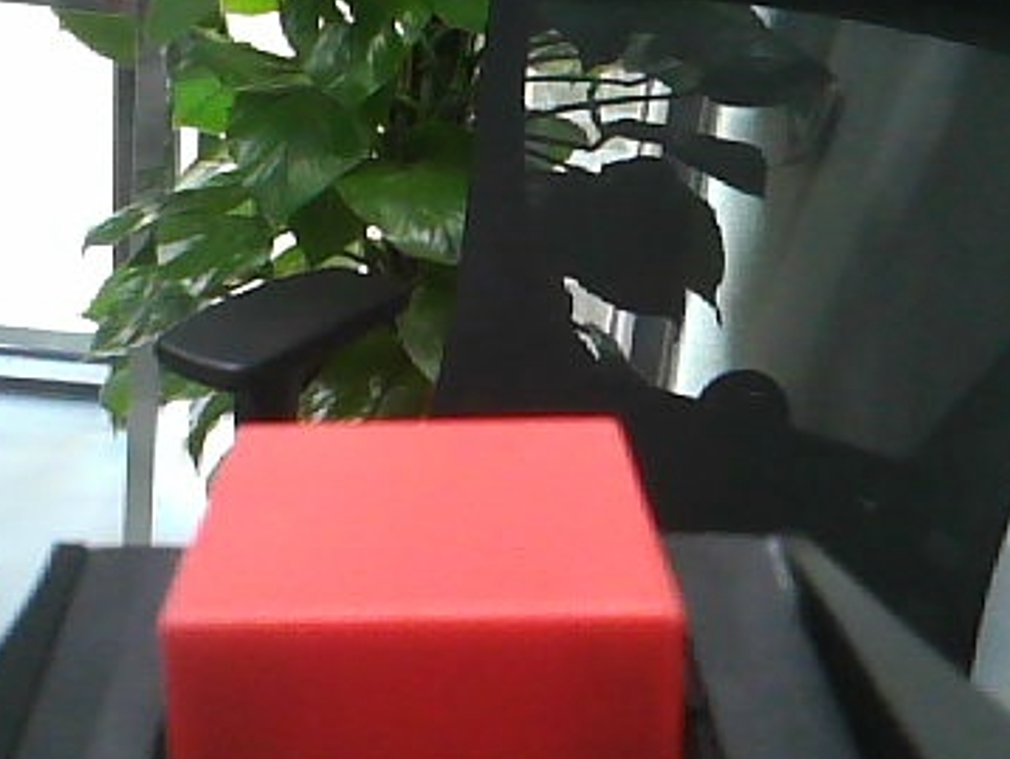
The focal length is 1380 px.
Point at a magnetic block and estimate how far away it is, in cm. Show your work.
Position in the image: (427, 630)
Endpoints: (167, 698), (681, 698)
Apparent size = 681 - 167 = 514 px
Real size ~ 2.9 cm
Depth = focal length * real size / apparent size = 1380 * 2.9 / 514 = 7.8 cm
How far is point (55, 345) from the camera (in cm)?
217.1
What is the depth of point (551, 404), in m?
1.08
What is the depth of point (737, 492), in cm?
104.4
